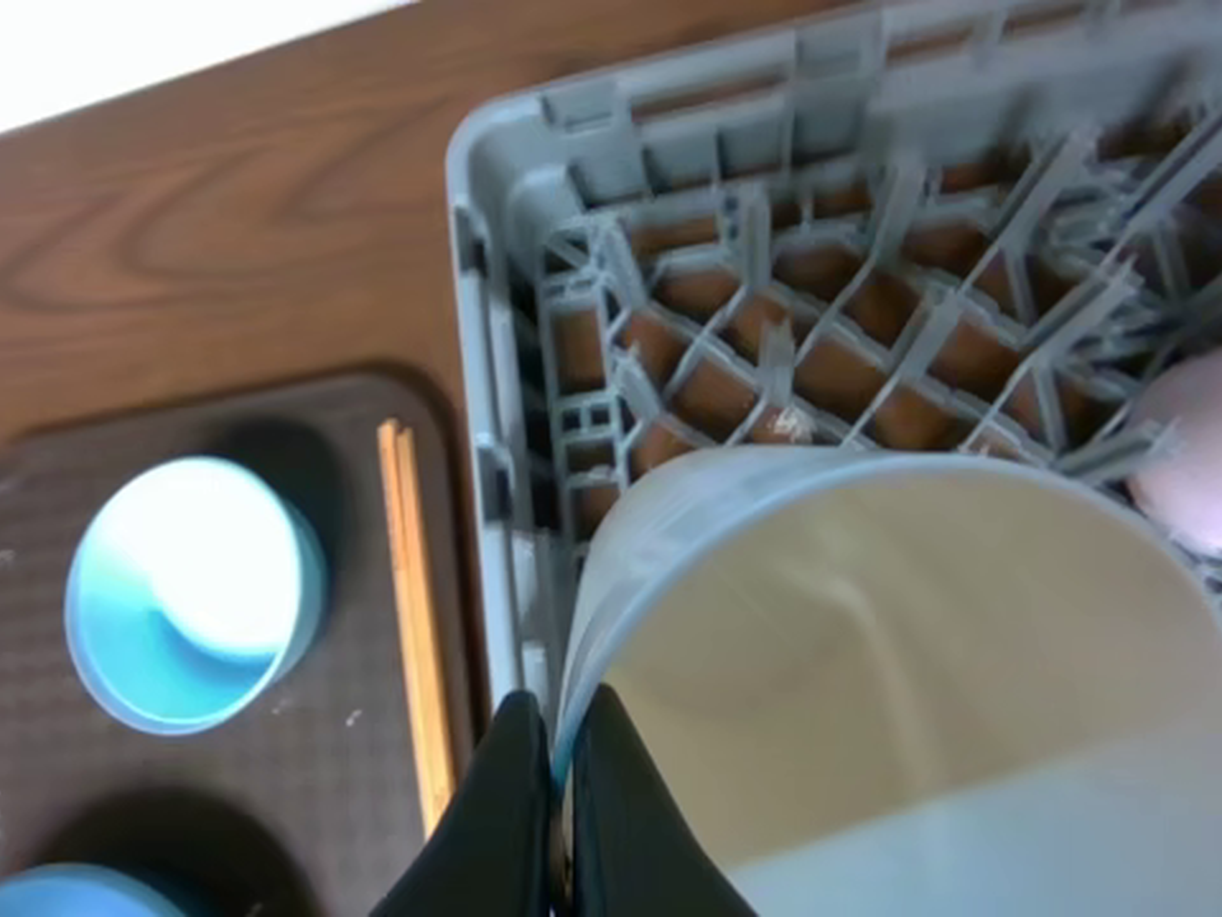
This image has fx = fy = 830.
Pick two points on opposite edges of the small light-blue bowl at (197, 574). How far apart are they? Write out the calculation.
Real span ~ 12.4 cm
Opposite edges: (89, 693), (282, 500)
Span in pixels = sqrt((282 - 89)**2 + (693 - 500)**2) = 273 px
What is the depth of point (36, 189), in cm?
50.2
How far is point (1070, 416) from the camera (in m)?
0.332
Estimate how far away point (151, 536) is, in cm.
40.3
